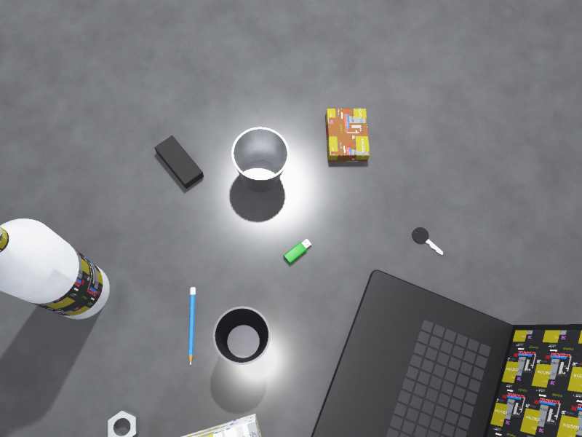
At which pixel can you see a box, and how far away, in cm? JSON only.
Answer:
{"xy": [179, 162], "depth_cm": 90.1}

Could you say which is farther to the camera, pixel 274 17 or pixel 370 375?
pixel 274 17

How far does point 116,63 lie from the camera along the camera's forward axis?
3.198ft

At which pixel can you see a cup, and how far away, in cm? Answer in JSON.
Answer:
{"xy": [241, 335], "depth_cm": 83.9}

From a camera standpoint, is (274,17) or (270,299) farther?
(274,17)

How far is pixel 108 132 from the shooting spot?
3.061 ft

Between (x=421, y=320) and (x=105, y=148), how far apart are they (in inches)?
23.34

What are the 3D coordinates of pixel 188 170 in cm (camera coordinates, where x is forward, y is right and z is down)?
(89.7, -17.0, -7.9)

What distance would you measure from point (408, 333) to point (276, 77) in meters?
0.501

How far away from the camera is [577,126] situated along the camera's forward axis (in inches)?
39.09

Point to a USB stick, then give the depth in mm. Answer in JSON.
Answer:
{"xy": [297, 251], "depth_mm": 879}

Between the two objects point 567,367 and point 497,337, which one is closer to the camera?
point 567,367

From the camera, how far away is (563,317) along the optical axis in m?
0.883

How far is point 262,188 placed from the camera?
2.897ft

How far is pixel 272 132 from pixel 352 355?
1.199 ft

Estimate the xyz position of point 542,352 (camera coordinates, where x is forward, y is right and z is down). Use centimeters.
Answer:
(77.7, 35.9, 19.2)

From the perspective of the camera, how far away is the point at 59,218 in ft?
2.894

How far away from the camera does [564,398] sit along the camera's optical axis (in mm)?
706

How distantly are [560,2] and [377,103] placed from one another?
44.5 cm

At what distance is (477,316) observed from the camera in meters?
0.863
